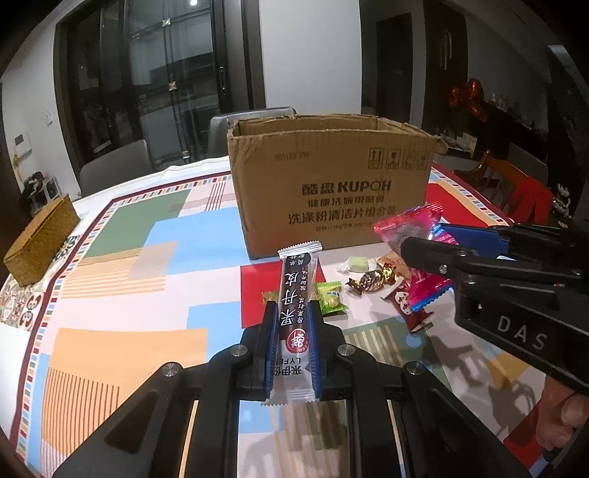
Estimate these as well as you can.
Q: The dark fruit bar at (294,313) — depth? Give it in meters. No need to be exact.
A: The depth is 0.12 metres.
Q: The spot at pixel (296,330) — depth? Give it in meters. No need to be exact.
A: The depth is 0.11 metres.
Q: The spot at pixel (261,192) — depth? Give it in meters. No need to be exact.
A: The depth is 0.22 metres.
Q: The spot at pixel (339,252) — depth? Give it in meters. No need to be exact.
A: The depth is 0.28 metres.
